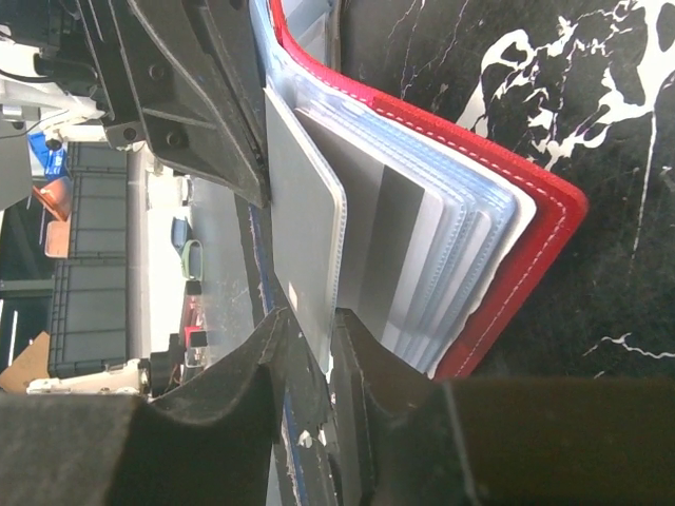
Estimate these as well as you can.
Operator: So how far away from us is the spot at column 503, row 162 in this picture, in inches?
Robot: 4.2 in
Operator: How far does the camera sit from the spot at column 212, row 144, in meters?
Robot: 0.184 m
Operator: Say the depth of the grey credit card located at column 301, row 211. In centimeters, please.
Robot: 14.3 cm
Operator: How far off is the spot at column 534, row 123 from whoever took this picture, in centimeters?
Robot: 13.6 cm
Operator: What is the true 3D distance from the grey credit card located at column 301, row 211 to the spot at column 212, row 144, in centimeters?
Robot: 6.5 cm
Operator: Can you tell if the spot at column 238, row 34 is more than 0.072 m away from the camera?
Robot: Yes
